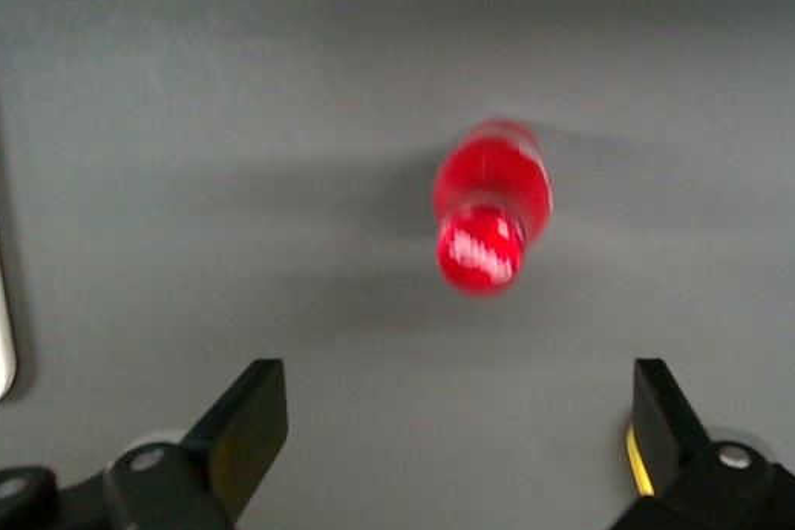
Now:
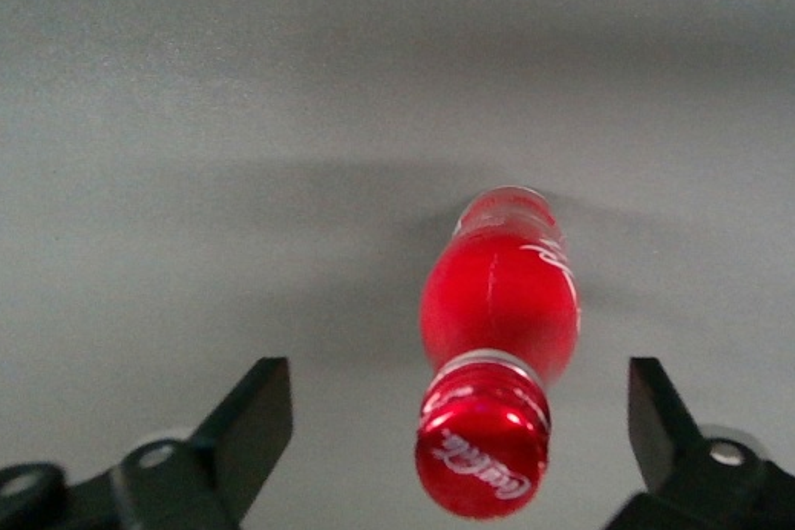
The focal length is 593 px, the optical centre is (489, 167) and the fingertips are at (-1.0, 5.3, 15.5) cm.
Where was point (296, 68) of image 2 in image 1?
[319, 28]
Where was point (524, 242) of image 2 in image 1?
[508, 145]
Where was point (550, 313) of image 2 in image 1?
[528, 186]
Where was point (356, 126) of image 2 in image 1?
[369, 74]
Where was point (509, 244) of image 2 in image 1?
[496, 146]
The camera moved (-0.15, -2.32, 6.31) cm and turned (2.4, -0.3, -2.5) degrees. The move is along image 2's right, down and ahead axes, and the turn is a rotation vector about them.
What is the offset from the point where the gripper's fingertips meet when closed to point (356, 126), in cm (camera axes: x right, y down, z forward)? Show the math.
In image 1: (369, 74)
Lens distortion: small
Without the rotation = (369, 74) rotated by (-2.4, 0.3, 2.5) degrees = (377, 94)
Parallax in y = 94 - 126 = -32 px
Pixels from centre = 94 - 167 = -73 px
Depth = (focal length × move down - pixels from centre × move ahead) / parallax = (593 × (-2.32) - (-73) × 6.31) / (-32) = (-1375.76 - (-460.63)) / (-32) = -915.13 / (-32) = 28.6 cm
Right of the camera = (x - centre x) × depth / focal length = (356 - 489) × 28.6 / 593 = -6.4 cm
Down from the camera = (y - centre y) × depth / focal length = (126 - 167) × 28.6 / 593 = -2.0 cm
From the fingertips = (right, down, depth) - fingertips = (-6.4, -2.0, 28.6) - (-1.0, 5.3, 15.5) = (-5.4, -7.3, 13.1) cm
Between the fingers? no
